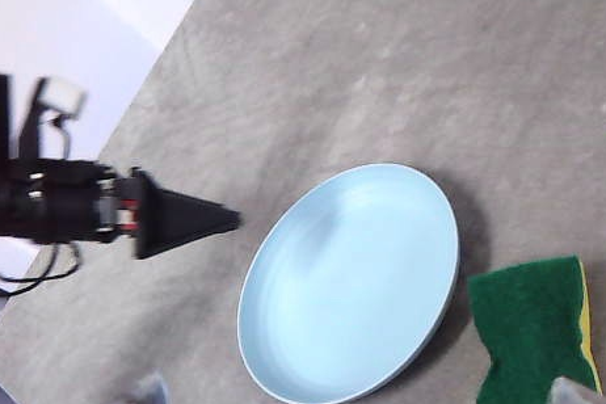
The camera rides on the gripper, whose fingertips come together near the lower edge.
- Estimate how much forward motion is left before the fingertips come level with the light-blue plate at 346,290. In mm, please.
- Approximately 309 millimetres.
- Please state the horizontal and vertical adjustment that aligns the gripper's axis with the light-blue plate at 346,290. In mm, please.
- 11 millimetres to the left, then 100 millimetres down.
